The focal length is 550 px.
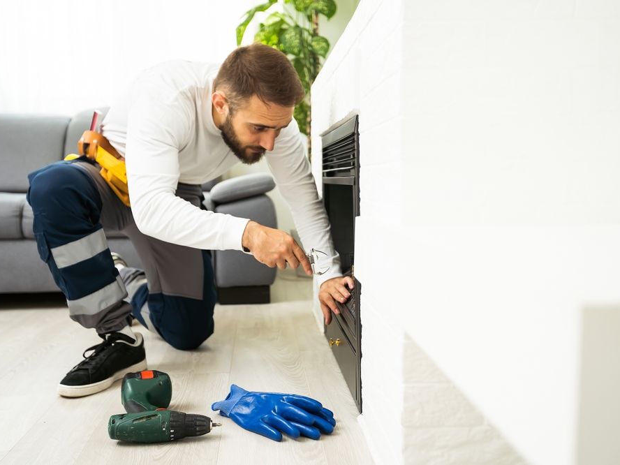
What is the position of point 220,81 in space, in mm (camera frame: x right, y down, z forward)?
(-267, -450, 1623)

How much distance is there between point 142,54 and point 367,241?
3.29 metres

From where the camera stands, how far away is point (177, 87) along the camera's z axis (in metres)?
1.62

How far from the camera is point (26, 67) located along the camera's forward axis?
12.1 ft

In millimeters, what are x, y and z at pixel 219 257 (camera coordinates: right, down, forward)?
(-446, 126, 2691)

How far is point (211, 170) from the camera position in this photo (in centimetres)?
195

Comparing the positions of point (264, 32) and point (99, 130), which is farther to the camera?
point (264, 32)

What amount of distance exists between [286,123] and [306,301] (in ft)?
4.75

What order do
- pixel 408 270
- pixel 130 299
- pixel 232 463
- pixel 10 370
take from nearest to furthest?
pixel 408 270 < pixel 232 463 < pixel 10 370 < pixel 130 299

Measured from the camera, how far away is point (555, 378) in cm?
35

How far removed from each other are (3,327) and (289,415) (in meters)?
1.64

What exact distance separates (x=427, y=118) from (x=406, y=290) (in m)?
0.40

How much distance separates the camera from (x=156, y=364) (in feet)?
6.06

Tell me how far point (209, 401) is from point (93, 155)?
94 centimetres

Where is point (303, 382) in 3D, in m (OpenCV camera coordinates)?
(-0.02, 0.45, 1.64)

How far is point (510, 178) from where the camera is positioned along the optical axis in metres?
0.93

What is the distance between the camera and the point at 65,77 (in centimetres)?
371

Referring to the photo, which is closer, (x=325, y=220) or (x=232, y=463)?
(x=232, y=463)

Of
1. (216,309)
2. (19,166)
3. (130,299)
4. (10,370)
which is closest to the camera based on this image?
(10,370)

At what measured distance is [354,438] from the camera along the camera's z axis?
50.3 inches

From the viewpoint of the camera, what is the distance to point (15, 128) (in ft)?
10.9

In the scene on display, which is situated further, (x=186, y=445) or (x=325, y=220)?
(x=325, y=220)

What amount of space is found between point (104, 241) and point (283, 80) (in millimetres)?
762
